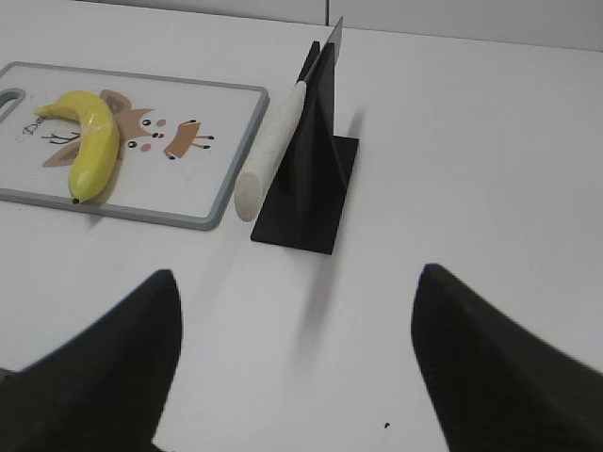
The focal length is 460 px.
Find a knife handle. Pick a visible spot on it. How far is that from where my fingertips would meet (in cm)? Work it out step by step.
Where the fingertips would meet: at (299, 305), depth ≈ 12.1 cm
Knife handle: at (260, 167), depth ≈ 28.5 cm
Forward = object depth − fingertip depth = 28.5 − 12.1 = 16.4 cm
Right of the fingertips ≈ -2.5 cm
Down from the fingertips ≈ -5.1 cm
Total distance = √(forward² + right² + down²) = √(16.4² + (-2.5)² + (-5.1)²) = 17.4 cm
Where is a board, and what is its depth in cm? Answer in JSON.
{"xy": [187, 131], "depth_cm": 52.3}
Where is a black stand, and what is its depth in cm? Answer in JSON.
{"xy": [300, 214], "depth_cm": 39.3}
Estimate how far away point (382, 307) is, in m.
0.38
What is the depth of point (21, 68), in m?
0.61
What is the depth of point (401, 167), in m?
0.48
